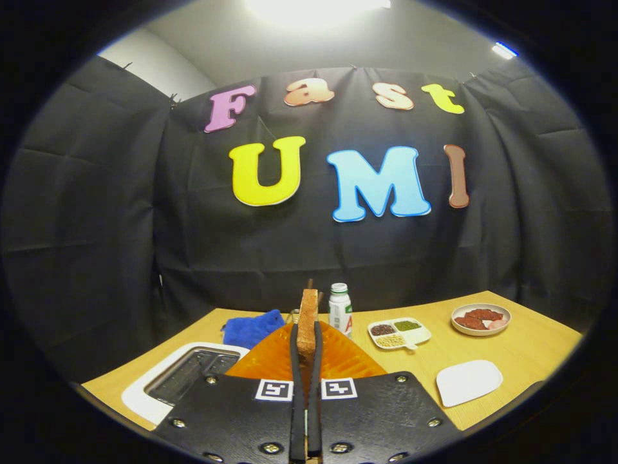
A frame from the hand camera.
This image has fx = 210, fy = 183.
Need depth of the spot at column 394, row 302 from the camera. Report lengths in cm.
Around 69.5cm.
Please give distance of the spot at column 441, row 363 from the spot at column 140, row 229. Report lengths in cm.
Around 123.9cm.
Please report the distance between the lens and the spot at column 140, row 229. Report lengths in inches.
Around 30.2in.
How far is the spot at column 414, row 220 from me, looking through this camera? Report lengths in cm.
Around 68.7cm.
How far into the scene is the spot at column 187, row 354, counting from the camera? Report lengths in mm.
Around 204mm.
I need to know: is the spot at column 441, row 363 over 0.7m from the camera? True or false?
False.
